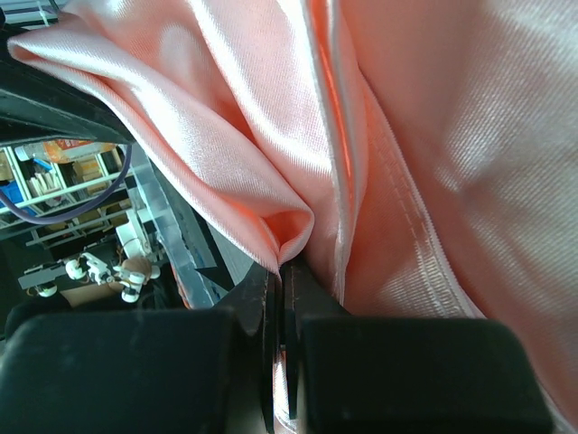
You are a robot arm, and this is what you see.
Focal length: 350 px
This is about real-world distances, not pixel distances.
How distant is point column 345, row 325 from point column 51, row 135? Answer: 131 millimeters.
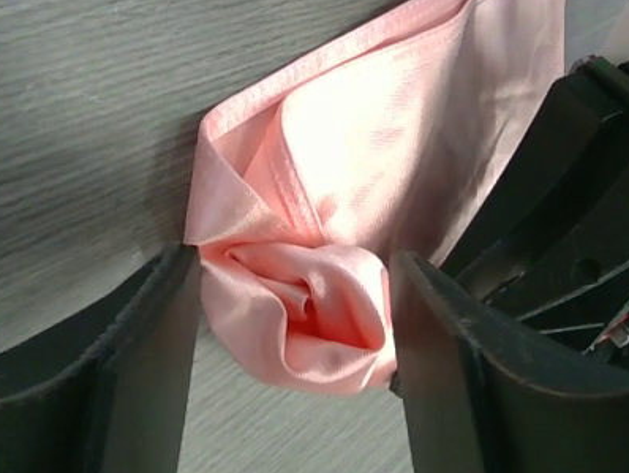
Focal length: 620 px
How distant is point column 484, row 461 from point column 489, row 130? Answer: 215 millimeters.
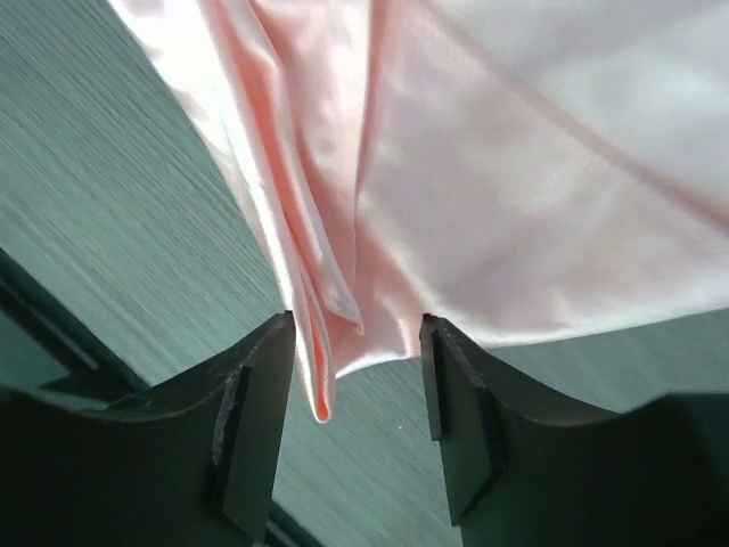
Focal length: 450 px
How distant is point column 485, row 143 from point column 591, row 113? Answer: 36 millimeters.
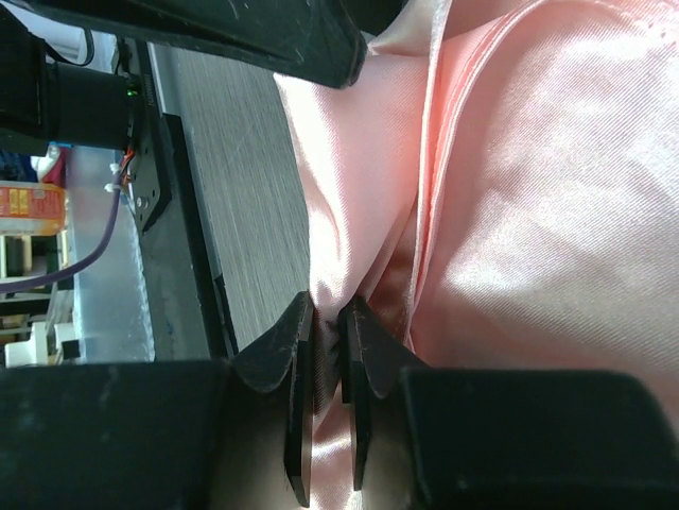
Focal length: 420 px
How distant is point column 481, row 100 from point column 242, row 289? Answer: 166 millimeters.
